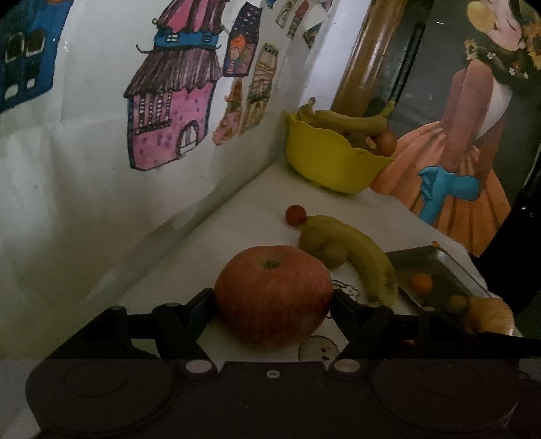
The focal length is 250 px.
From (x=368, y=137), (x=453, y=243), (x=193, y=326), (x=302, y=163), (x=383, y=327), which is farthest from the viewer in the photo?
(x=453, y=243)

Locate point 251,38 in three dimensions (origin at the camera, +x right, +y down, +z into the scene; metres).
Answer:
(-0.017, -0.158, 0.160)

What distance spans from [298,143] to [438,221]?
660 millimetres

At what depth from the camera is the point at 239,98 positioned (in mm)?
195

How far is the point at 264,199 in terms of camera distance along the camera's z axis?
0.327m

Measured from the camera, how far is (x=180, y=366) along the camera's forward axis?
0.056m

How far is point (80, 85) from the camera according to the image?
6.3 cm

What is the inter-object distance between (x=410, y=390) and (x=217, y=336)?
125 mm

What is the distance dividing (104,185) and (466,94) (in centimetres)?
92.5

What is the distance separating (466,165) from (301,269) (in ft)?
2.795

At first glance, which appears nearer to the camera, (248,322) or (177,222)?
(248,322)

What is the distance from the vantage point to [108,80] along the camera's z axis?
0.075 m

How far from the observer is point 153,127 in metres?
0.117

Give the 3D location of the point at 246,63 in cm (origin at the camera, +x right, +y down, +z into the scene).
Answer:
(-2.2, -14.1, 17.8)

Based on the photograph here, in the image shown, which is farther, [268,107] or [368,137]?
[368,137]

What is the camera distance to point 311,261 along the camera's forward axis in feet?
0.451

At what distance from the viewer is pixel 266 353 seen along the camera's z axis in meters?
0.149

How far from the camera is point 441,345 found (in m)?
0.062

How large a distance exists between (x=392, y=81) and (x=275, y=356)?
0.795 m

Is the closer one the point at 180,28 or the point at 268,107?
the point at 180,28

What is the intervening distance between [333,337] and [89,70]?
21.6 centimetres

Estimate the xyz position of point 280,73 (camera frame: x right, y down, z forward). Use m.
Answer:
(0.011, -0.206, 0.282)

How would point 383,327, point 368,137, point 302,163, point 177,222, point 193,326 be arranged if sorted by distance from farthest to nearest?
1. point 302,163
2. point 368,137
3. point 177,222
4. point 193,326
5. point 383,327
